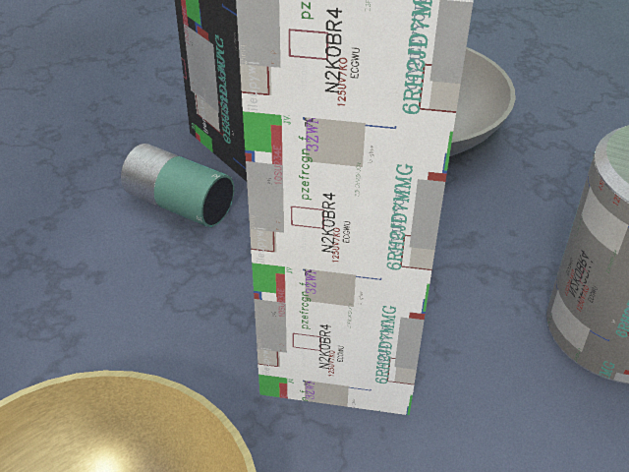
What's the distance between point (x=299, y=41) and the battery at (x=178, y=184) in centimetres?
21.9cm

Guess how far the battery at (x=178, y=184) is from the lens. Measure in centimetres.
45.0cm

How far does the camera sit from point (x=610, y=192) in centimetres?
32.7cm

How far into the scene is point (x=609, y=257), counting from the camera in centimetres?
34.0cm

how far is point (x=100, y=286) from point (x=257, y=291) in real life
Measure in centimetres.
13.9cm

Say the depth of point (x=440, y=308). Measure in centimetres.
41.8cm

